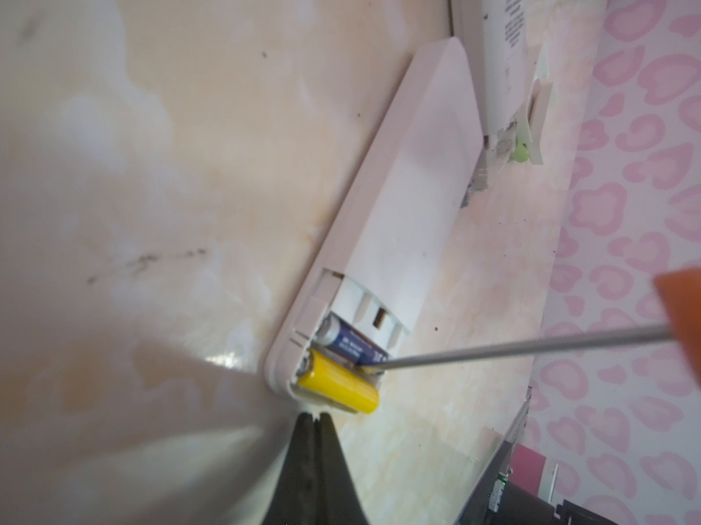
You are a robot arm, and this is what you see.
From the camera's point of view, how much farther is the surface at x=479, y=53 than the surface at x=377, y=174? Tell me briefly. by 4.1 centimetres
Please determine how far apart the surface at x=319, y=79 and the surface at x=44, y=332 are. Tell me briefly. They're about 8.2 centimetres apart.
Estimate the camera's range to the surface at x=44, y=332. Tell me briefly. Approximately 4.3 centimetres.
